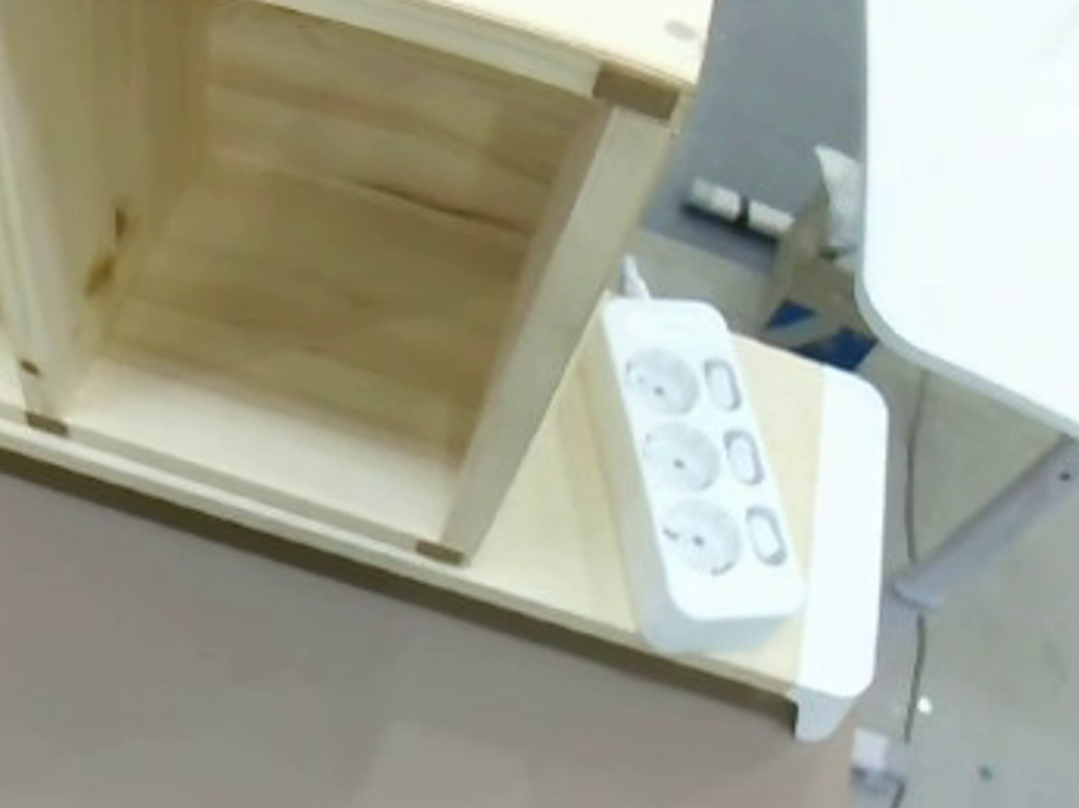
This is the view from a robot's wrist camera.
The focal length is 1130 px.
The white power strip at (709,550) width (inches)? Roughly is fine. Digits only.
Answer:
3
